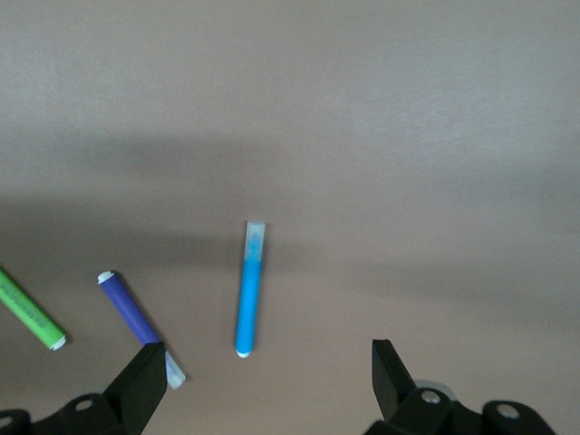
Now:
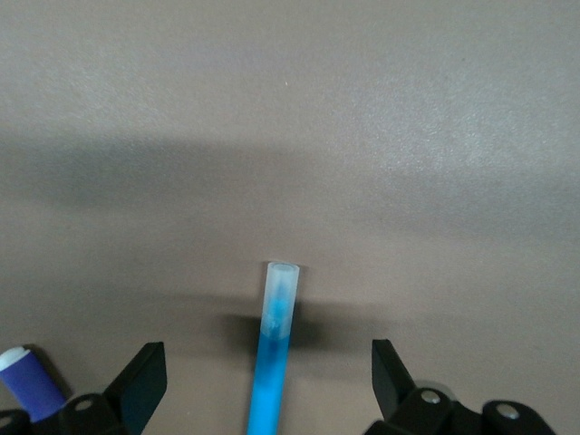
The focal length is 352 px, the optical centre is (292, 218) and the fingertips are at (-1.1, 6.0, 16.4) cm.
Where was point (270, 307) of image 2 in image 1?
[249, 246]
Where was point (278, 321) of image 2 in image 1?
[253, 253]
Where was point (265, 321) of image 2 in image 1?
[246, 254]
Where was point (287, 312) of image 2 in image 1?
[258, 249]
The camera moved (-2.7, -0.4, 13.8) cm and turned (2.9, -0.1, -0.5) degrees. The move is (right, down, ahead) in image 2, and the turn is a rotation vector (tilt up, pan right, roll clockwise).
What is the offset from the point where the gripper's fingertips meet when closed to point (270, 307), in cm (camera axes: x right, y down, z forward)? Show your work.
Match in image 1: (249, 246)
Lens distortion: small
Corrected for the turn = (249, 246) rotated by (-2.9, 0.1, 0.5) degrees = (249, 264)
Parallax in y = 264 − 307 = -43 px
Pixels from centre = 264 − 218 = 46 px
Depth = (focal length × move down − pixels from centre × move ahead) ÷ parallax = (352 × (-0.4) − 46 × 13.8) ÷ (-43) = (-140.8 − 634.8) ÷ (-43) = -775.6 ÷ (-43) = 18.0 cm
Right of the camera = (x − centre x) × depth ÷ focal length = (270 − 292) × 18.0 ÷ 352 = -1.1 cm
Down from the camera = (y − centre y) × depth ÷ focal length = (307 − 218) × 18.0 ÷ 352 = 4.6 cm
From the fingertips = (right, down, depth) − fingertips = (-1.1, 4.6, 18.0) − (-1.1, 6.0, 16.4) = (0.0, -1.4, 1.6) cm
If I closed now, would that point be between the fingertips? no
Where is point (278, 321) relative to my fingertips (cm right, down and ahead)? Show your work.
Match in image 1: (253, 253)
Lens distortion: small
Corrected for the turn = (253, 253) rotated by (-2.9, 0.1, 0.5) degrees = (253, 271)
Parallax in y = 271 − 321 = -50 px
Pixels from centre = 271 − 218 = 53 px
Depth = (focal length × move down − pixels from centre × move ahead) ÷ parallax = (352 × (-0.4) − 53 × 13.8) ÷ (-50) = (-140.8 − 731.4) ÷ (-50) = -872.2 ÷ (-50) = 17.4 cm
Right of the camera = (x − centre x) × depth ÷ focal length = (278 − 292) × 17.4 ÷ 352 = -0.7 cm
Down from the camera = (y − centre y) × depth ÷ focal length = (321 − 218) × 17.4 ÷ 352 = 5.1 cm
From the fingertips = (right, down, depth) − fingertips = (-0.7, 5.1, 17.4) − (-1.1, 6.0, 16.4) = (0.4, -0.9, 1.0) cm
If I closed now, would that point be between the fingertips? maybe
